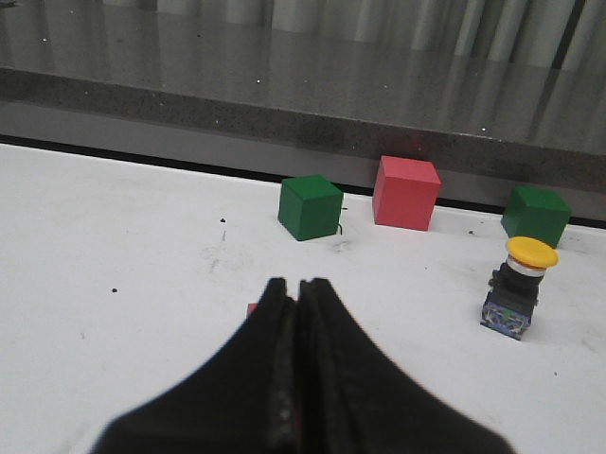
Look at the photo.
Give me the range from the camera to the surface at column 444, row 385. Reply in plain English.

Somewhere near 0.33 metres.

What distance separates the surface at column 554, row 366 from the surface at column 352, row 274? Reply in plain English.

Approximately 0.17 metres.

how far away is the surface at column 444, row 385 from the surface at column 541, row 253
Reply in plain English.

Approximately 0.13 metres.

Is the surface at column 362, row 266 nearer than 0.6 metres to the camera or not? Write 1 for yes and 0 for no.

1

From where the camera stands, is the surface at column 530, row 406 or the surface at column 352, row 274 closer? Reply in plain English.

The surface at column 530, row 406 is closer.

